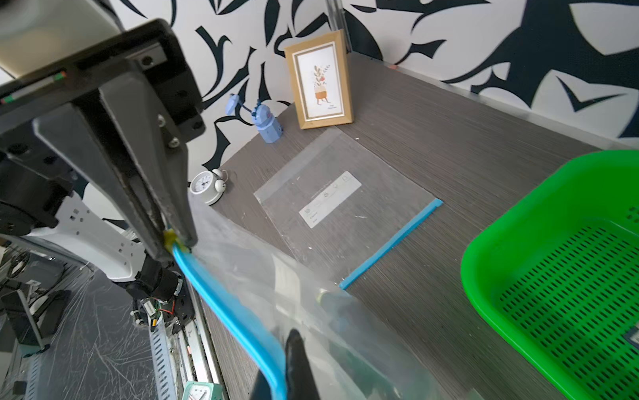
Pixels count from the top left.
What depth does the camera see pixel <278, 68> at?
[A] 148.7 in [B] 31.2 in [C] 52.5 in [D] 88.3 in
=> [B] 31.2 in
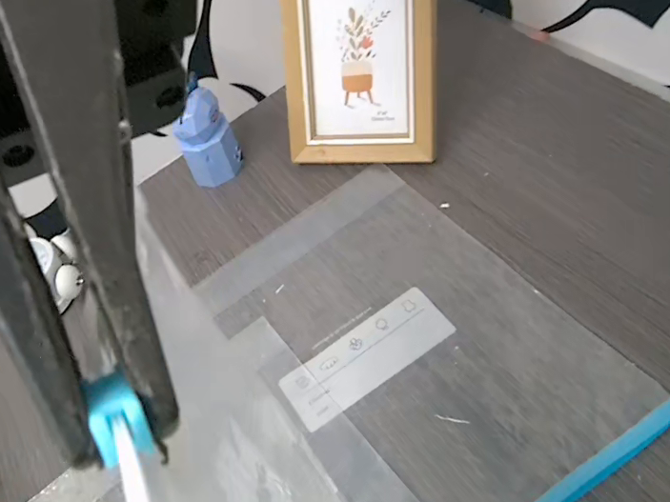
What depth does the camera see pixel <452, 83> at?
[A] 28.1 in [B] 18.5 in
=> [A] 28.1 in
